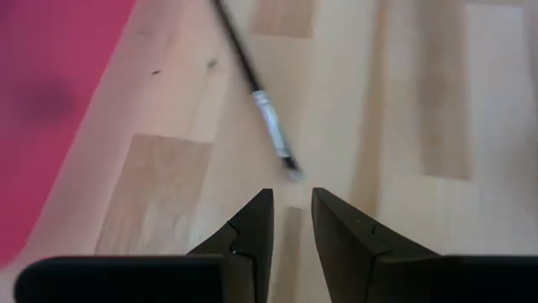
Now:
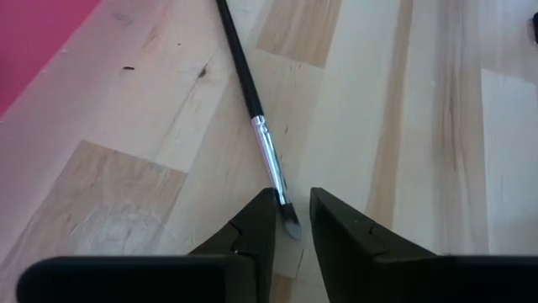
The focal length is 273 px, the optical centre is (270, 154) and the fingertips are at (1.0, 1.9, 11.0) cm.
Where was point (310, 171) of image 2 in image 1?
[308, 128]
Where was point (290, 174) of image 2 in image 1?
[291, 133]
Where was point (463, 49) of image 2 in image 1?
out of view
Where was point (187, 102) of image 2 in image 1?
[203, 90]
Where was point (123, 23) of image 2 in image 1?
[146, 37]
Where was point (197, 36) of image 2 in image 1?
[202, 34]
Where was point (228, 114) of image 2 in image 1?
[235, 94]
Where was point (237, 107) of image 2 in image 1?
[241, 86]
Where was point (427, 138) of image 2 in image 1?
[410, 85]
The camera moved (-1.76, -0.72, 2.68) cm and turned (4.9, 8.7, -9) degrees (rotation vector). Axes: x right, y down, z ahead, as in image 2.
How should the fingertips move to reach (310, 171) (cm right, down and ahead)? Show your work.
In image 1: (308, 128)
Lens distortion: small
Corrected for the turn = (308, 128) rotated by (-4.9, -8.7, 9) degrees = (268, 154)
Parallax in x = 268 − 310 = -42 px
Pixels from centre = 268 − 270 = -2 px
Depth = (focal length × move right − pixels from centre × move ahead) ÷ parallax = (273 × (-1.76) − (-2) × 2.68) ÷ (-42) = (-480.48 − (-5.36)) ÷ (-42) = -475.12 ÷ (-42) = 11.3 cm
Right of the camera = (x − centre x) × depth ÷ focal length = (310 − 270) × 11.3 ÷ 273 = 1.7 cm
Down from the camera = (y − centre y) × depth ÷ focal length = (171 − 154) × 11.3 ÷ 273 = 0.7 cm
Offset = (right, down, depth) − fingertips = (1.7, 0.7, 11.3) − (1.0, 1.9, 11.0) = (0.7, -1.2, 0.3) cm
Would closing now pinch that exact spot? maybe
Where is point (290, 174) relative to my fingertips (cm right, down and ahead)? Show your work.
In image 1: (291, 133)
Lens distortion: small
Corrected for the turn = (291, 133) rotated by (-4.9, -8.7, 9) degrees = (251, 157)
Parallax in x = 251 − 290 = -39 px
Pixels from centre = 251 − 270 = -19 px
Depth = (focal length × move right − pixels from centre × move ahead) ÷ parallax = (273 × (-1.76) − (-19) × 2.68) ÷ (-39) = (-480.48 − (-50.92)) ÷ (-39) = -429.56 ÷ (-39) = 11.0 cm
Right of the camera = (x − centre x) × depth ÷ focal length = (290 − 270) × 11.0 ÷ 273 = 0.8 cm
Down from the camera = (y − centre y) × depth ÷ focal length = (174 − 154) × 11.0 ÷ 273 = 0.8 cm
Offset = (right, down, depth) − fingertips = (0.8, 0.8, 11.0) − (1.0, 1.9, 11.0) = (-0.2, -1.1, 0.0) cm
Would closing now pinch that exact spot? maybe
